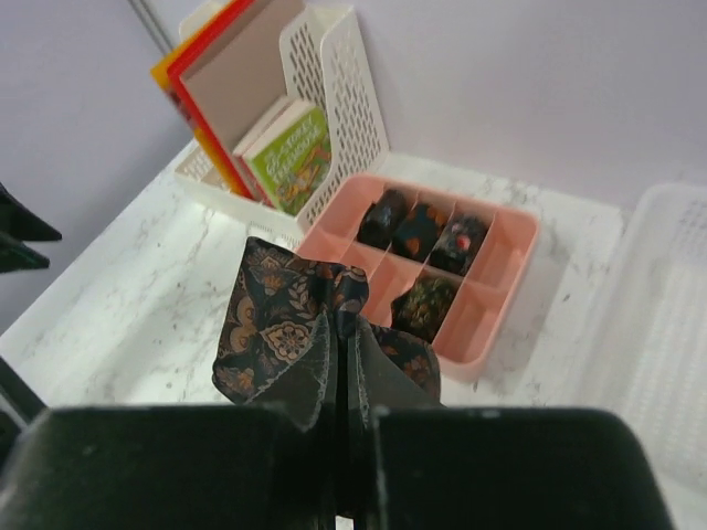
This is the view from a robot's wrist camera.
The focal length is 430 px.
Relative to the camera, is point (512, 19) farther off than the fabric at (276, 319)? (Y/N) Y
